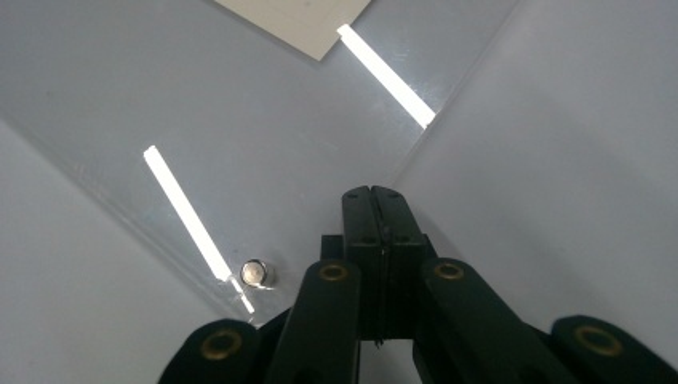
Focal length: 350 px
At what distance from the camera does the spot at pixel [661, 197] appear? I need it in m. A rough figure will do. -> Depth: 0.14 metres.
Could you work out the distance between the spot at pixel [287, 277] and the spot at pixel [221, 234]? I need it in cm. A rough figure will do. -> Estimated: 4 centimetres.
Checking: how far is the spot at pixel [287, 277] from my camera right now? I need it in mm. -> The spot at pixel [287, 277] sits about 153 millimetres away.
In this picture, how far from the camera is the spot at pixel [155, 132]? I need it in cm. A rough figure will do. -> Depth: 17 centimetres.
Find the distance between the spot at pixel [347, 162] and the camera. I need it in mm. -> Depth: 156 millimetres.
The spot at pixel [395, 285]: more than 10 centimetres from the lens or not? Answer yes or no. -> No
